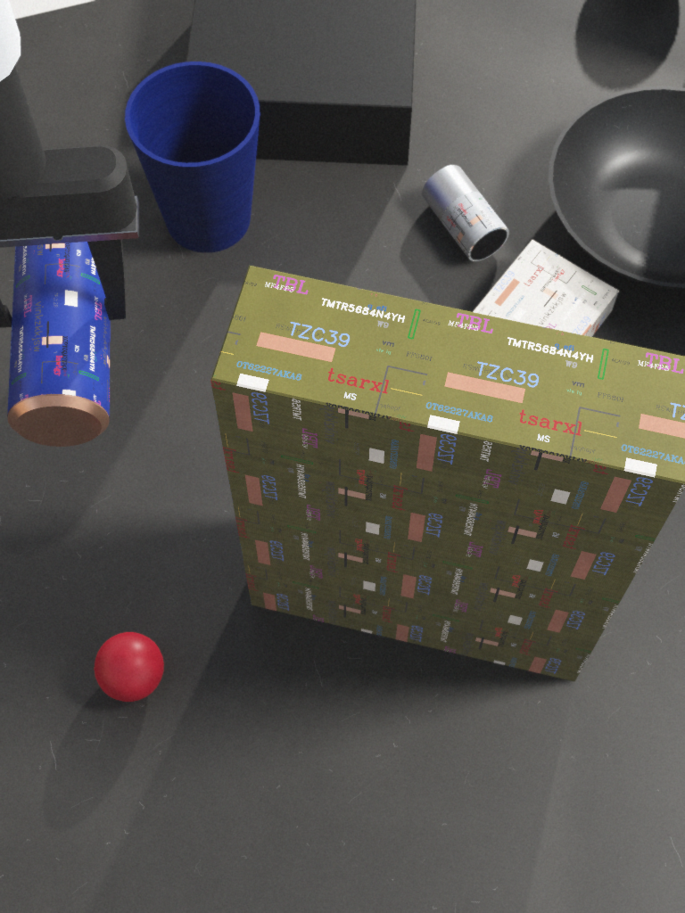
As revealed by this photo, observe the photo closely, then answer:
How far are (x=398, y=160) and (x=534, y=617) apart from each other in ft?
1.28

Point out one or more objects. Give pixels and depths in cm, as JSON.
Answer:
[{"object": "can", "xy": [58, 346], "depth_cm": 68.5}, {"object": "box", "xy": [318, 73], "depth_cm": 89.8}]

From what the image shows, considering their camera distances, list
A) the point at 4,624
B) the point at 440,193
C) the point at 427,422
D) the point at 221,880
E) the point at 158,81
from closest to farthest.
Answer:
the point at 427,422 → the point at 221,880 → the point at 4,624 → the point at 158,81 → the point at 440,193

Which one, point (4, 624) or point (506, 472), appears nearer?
point (506, 472)

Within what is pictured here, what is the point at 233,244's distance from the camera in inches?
35.83

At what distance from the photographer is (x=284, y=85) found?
0.89 m

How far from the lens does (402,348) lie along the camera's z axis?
0.55 meters

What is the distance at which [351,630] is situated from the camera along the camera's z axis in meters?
0.79

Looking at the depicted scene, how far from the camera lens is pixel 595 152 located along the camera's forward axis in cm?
92.7

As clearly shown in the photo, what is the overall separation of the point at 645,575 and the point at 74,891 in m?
0.38

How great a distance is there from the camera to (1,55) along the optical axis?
52.4 centimetres

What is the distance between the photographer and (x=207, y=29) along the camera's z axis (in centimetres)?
91.6

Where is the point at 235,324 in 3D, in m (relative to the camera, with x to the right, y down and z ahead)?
(-0.046, -0.056, 0.555)

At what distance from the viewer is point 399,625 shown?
2.494 feet

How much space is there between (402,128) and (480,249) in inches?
4.01

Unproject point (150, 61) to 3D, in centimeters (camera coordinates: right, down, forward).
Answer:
(-14.5, -29.8, 98.5)

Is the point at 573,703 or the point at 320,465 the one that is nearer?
the point at 320,465

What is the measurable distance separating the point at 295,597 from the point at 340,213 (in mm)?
303
